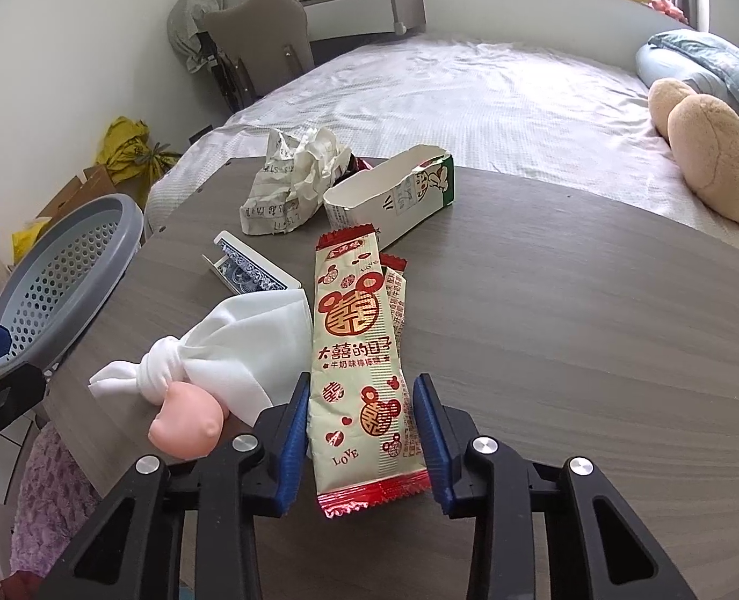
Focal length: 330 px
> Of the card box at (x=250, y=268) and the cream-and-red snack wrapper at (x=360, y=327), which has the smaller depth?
The cream-and-red snack wrapper
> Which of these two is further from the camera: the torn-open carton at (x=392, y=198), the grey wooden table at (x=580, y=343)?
The torn-open carton
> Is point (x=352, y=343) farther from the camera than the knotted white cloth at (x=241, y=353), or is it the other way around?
The knotted white cloth at (x=241, y=353)
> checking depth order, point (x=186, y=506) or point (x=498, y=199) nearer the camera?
Point (x=186, y=506)
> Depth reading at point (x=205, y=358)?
139 mm
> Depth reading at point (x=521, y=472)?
65 mm
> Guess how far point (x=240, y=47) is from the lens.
976 mm
